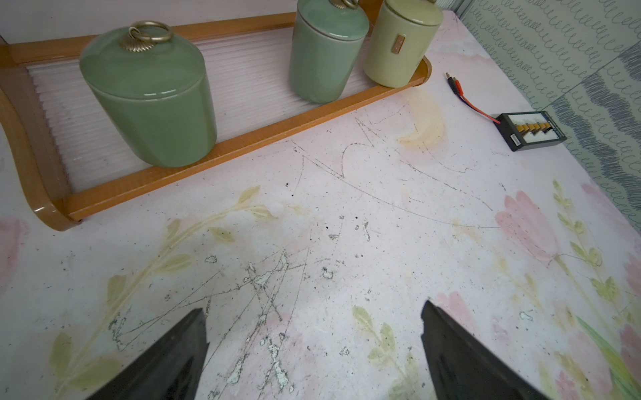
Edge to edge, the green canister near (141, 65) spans 7.6 centimeters.
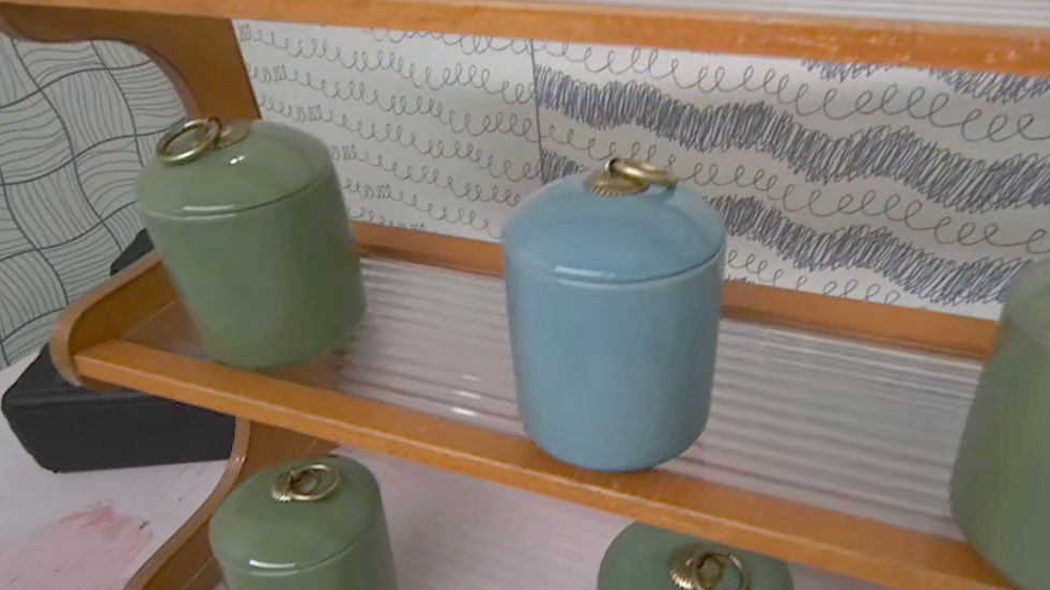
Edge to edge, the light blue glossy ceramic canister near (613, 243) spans 6.9 centimeters.
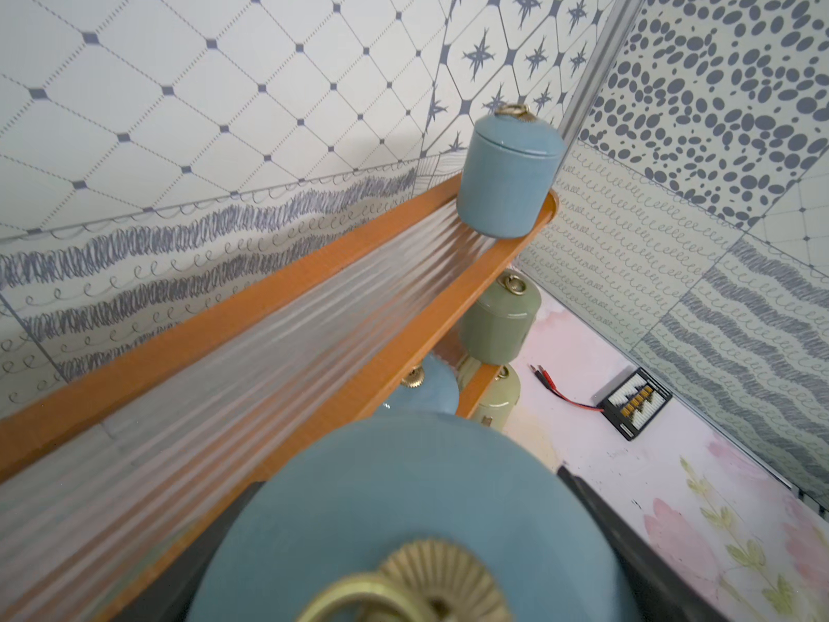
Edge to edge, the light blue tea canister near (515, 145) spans 7.1 centimeters.
